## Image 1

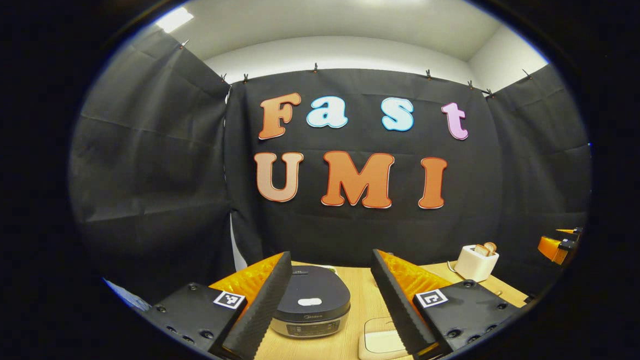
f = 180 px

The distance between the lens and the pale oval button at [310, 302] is 32.2cm.
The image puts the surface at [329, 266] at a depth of 77.8cm.
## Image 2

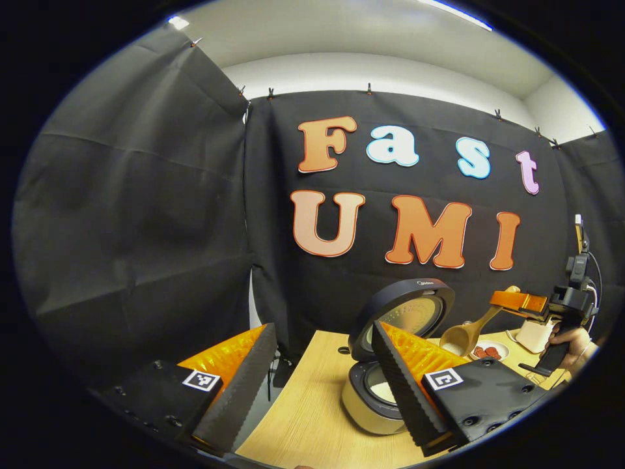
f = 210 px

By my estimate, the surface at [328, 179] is 86.9cm from the camera.
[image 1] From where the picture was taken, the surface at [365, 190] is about 82.6cm away.
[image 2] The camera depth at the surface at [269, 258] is 100.5cm.
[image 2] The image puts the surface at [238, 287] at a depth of 88.5cm.
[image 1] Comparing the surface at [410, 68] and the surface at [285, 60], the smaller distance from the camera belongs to the surface at [410, 68].
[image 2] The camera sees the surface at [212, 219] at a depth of 74.3cm.
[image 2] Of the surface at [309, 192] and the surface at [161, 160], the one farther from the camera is the surface at [309, 192].
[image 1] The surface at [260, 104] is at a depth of 98.5cm.
